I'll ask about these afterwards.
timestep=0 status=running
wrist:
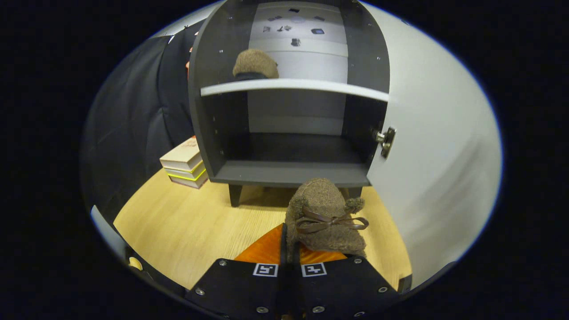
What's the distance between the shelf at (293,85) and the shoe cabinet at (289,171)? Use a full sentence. The actual distance between the shelf at (293,85) and the shoe cabinet at (289,171) is close to 0.187 m.
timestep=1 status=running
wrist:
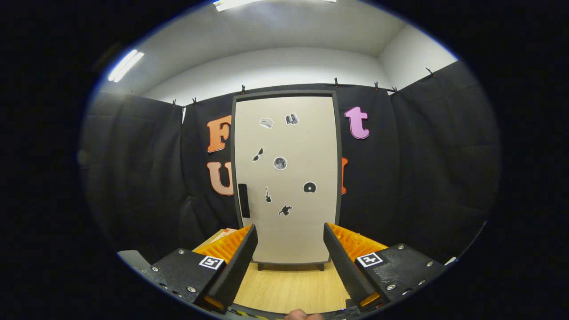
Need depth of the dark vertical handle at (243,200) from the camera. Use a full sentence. The distance from the camera to the dark vertical handle at (243,200) is 0.447 m.
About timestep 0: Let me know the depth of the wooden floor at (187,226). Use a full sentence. The wooden floor at (187,226) has a depth from the camera of 0.269 m.
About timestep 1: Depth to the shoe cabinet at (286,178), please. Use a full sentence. By my estimate, the shoe cabinet at (286,178) is 0.450 m from the camera.
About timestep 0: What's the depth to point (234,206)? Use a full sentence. The scene depth at point (234,206) is 0.349 m.
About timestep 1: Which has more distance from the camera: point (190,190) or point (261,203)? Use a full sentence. Between point (261,203) and point (190,190), the object deeper in the scene is point (190,190).
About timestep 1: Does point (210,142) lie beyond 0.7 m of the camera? yes
